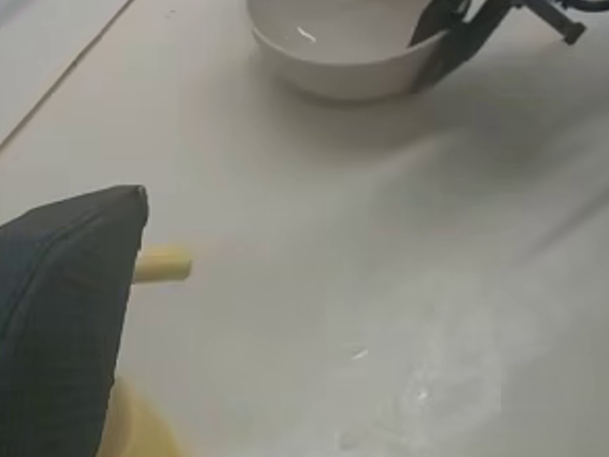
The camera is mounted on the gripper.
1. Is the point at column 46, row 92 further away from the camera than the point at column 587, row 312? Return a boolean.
true
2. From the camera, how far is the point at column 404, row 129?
Looks like 46.3 centimetres.
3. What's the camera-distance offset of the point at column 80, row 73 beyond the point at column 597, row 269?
Estimated 10.9 centimetres.
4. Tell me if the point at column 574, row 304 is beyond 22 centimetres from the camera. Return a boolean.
true
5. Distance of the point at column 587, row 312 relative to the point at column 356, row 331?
roughly 11.2 centimetres
